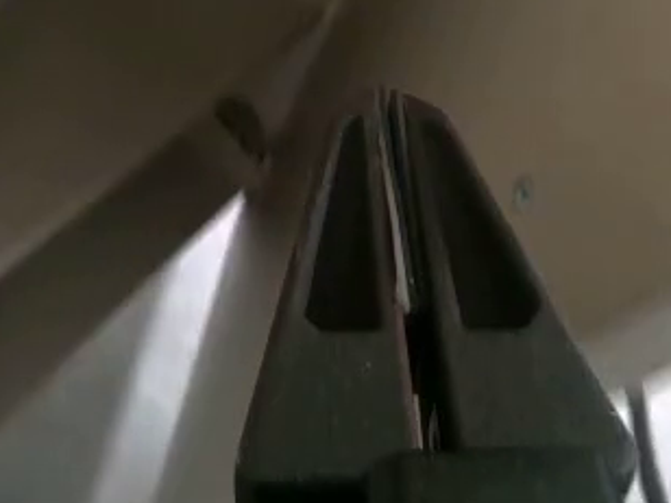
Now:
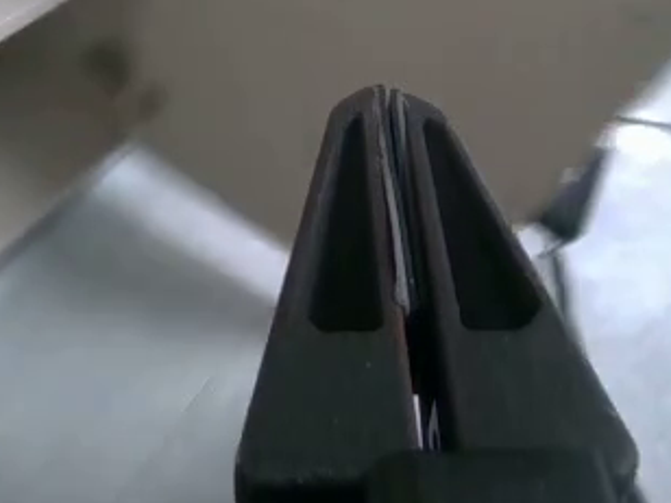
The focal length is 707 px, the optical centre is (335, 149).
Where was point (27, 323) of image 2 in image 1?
[110, 385]
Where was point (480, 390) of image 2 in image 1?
on the gripper
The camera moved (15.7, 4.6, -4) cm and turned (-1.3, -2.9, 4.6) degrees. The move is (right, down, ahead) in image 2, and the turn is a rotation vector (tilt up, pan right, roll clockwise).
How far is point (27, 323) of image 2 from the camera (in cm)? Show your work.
Same point in image 1: (110, 385)
Lens distortion: small
Without the rotation = (110, 385) rotated by (1.3, 2.9, -4.6) degrees = (169, 380)
Parallax in x = 169 - 27 = 142 px
Pixels from centre = 169 - 335 = -166 px
Depth = (focal length · move right - pixels from centre · move ahead) / parallax = (707 · 15.7 - (-166) · (-4)) / 142 = (11099.9 - 664) / 142 = 10435.9 / 142 = 73.5 cm
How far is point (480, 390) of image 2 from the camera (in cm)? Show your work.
Same point in image 1: it moves with the camera, so can't triangulate
Depth ≈ 7.1 cm
